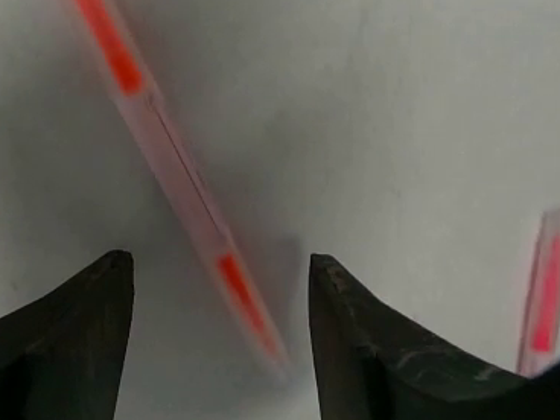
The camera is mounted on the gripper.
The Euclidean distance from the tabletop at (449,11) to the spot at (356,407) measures 4.2 inches.
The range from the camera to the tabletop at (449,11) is 5.9 inches.
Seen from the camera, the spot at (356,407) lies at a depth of 3.4 inches.
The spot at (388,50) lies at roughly 5.9 inches from the camera.
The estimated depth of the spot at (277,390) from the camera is 7.5 inches.
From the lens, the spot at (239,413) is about 7.5 inches away.
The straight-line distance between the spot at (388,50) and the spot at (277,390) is 4.3 inches.
